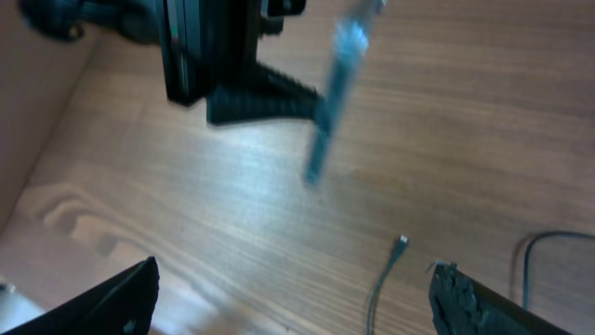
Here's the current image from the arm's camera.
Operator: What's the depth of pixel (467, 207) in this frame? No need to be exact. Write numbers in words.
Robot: Forty centimetres
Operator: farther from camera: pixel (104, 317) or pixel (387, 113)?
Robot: Pixel (387, 113)
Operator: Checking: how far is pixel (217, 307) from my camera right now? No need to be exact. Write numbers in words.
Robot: Forty-seven centimetres
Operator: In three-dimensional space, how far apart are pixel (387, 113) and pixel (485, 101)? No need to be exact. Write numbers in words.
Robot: Fourteen centimetres
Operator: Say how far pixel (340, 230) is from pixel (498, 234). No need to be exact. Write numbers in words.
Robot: Twenty centimetres
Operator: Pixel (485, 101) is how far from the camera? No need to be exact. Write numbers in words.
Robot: Forty-four centimetres
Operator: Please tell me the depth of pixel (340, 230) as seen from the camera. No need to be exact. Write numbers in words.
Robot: Forty-five centimetres
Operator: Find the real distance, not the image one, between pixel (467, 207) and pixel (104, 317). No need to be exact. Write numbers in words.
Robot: Forty-three centimetres
